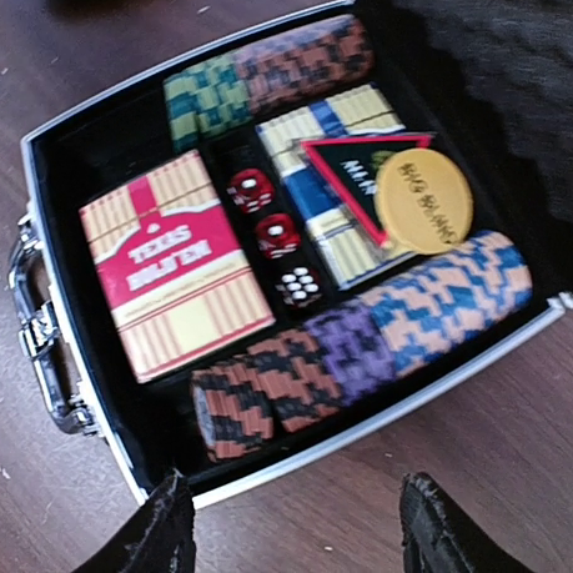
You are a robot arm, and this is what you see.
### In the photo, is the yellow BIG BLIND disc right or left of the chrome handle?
right

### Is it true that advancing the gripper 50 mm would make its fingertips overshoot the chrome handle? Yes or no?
no

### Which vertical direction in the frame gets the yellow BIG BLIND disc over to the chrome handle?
down

